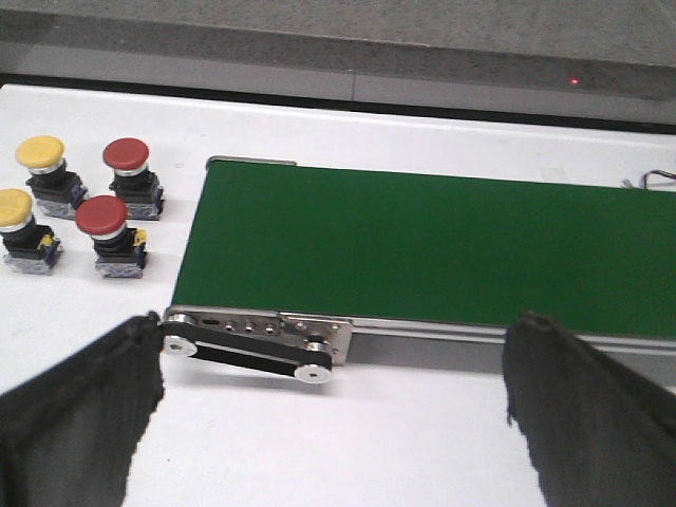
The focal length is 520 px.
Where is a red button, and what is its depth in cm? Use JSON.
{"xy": [125, 153], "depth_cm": 44.1}
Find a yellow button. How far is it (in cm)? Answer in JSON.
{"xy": [38, 152], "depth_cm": 43.6}
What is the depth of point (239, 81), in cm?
60.1
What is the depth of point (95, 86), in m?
0.617
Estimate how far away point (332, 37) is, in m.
0.546
